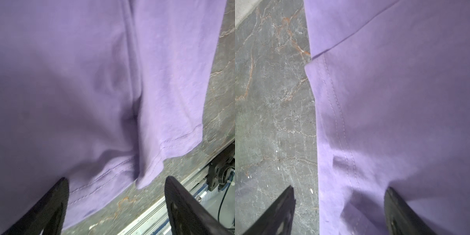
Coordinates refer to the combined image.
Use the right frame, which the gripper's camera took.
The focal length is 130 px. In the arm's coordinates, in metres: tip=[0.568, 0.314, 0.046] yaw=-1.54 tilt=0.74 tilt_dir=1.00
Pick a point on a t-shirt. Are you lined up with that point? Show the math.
T-shirt: pixel (424, 102)
Where the gripper would land if lowered straight down: (354, 179)
Error right in the image ≈ 0.048 m
Error up in the image ≈ 0.061 m
Image right, in the arm's axes = (cos(yaw), sin(yaw)) = (cos(-1.54), sin(-1.54)) = (0.031, -1.000)
Image up, in the arm's axes = (-sin(yaw), cos(yaw)) = (1.000, 0.031)
Move = error right × image right + error up × image up = 0.048 × (0.031, -1.000) + 0.061 × (1.000, 0.031) = (0.062, -0.046) m
New position = tip + move = (0.568, 0.314) + (0.062, -0.046) = (0.630, 0.268) m
Length of the move = √(0.062² + (-0.046)²) = 0.077 m
Lined up (within 0.02 m)? 0.077 ≥ 0.02, so no
